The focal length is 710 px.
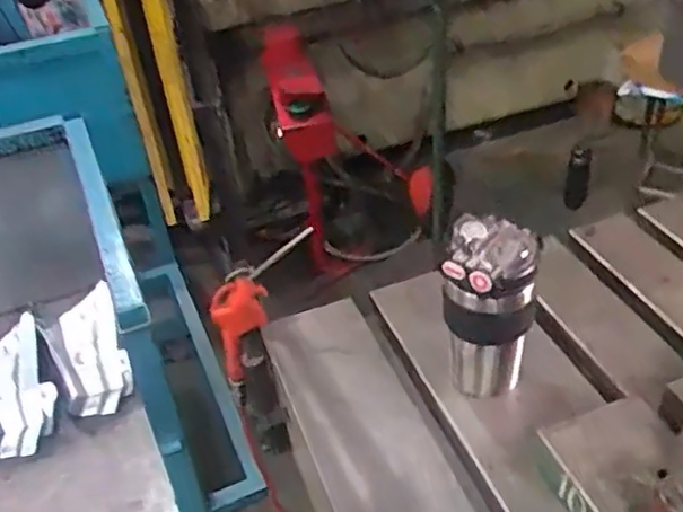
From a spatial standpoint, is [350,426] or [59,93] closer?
[350,426]

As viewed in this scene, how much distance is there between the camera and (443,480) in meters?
0.66

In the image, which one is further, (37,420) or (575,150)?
(575,150)

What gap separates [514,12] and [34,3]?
4.636 ft

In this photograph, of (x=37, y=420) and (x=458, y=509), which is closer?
(x=458, y=509)

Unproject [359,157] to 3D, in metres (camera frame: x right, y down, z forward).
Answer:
(0.053, -0.294, 2.132)

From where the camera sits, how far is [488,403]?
2.384 feet

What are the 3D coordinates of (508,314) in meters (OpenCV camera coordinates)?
(0.149, 0.052, 0.645)

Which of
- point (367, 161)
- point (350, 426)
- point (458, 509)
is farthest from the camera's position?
point (367, 161)

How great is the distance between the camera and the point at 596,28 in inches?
93.81

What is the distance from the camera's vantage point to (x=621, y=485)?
1.920ft

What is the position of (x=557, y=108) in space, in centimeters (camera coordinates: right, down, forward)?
(70.6, -48.3, 237.1)

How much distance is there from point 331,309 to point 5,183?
0.70 metres

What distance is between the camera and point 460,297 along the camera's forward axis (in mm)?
654

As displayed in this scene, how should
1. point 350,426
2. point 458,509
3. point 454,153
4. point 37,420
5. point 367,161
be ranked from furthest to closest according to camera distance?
point 454,153, point 367,161, point 37,420, point 350,426, point 458,509

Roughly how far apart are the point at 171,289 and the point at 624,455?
983mm

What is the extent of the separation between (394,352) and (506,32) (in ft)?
5.97

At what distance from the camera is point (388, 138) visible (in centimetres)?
262.3

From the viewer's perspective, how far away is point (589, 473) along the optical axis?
0.60 m

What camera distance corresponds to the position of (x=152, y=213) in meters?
2.16

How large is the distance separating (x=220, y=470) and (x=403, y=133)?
152.8 cm

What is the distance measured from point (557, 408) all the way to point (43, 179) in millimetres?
905

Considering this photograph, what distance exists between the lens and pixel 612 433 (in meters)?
0.63
